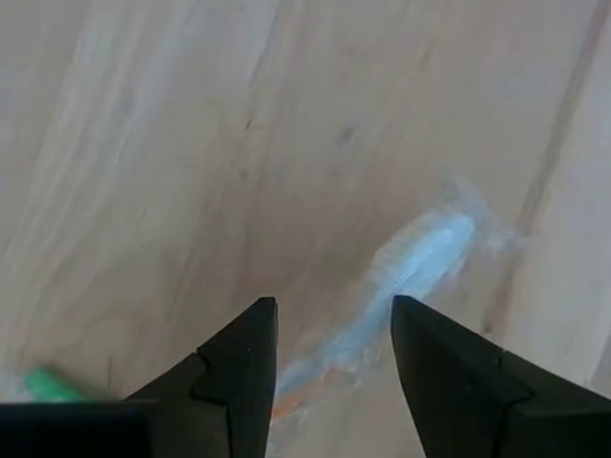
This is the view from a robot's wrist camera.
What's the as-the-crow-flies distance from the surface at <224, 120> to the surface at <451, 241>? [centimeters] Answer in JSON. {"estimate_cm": 7.6}
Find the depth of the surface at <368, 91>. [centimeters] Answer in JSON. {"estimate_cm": 12.5}
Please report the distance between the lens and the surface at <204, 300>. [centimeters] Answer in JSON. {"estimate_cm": 12.0}
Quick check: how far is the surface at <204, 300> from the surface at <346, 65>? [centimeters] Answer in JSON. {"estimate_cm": 7.7}
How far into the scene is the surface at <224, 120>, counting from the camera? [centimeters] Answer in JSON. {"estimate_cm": 11.8}
